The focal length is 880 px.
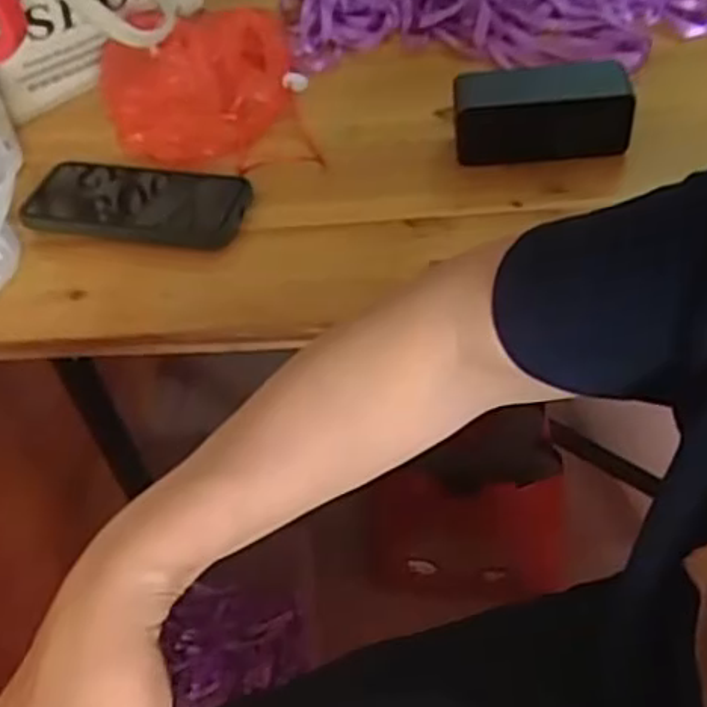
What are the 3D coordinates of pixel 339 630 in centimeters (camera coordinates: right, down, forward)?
(-1.9, 36.8, 117.6)

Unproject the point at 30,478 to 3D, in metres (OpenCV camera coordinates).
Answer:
(-0.372, 0.144, 1.028)

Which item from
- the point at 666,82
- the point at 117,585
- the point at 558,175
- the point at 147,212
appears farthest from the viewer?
the point at 147,212

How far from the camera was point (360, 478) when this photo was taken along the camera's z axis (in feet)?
1.41

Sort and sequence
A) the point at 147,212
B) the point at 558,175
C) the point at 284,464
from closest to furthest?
the point at 284,464, the point at 558,175, the point at 147,212

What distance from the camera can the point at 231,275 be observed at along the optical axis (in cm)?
62.4

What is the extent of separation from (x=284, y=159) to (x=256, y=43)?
0.15 m

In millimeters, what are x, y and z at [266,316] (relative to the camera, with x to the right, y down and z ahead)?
(-59, -25, 597)

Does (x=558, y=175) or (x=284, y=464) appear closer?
(x=284, y=464)

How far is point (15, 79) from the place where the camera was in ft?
2.50

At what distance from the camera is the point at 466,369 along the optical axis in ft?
1.37

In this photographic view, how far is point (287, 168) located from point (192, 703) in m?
0.72

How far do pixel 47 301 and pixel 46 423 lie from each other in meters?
0.45

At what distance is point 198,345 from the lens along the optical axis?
1.962 feet

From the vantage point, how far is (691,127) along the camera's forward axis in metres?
0.76

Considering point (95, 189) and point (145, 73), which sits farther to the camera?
point (95, 189)

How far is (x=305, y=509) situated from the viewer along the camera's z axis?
41.6 centimetres

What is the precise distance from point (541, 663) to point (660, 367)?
9.69 inches

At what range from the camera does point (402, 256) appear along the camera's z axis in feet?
2.06

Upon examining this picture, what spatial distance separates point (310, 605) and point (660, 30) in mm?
806

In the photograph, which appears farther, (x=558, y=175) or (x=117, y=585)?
(x=558, y=175)

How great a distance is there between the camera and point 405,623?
1.18 m

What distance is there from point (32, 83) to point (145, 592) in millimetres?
570
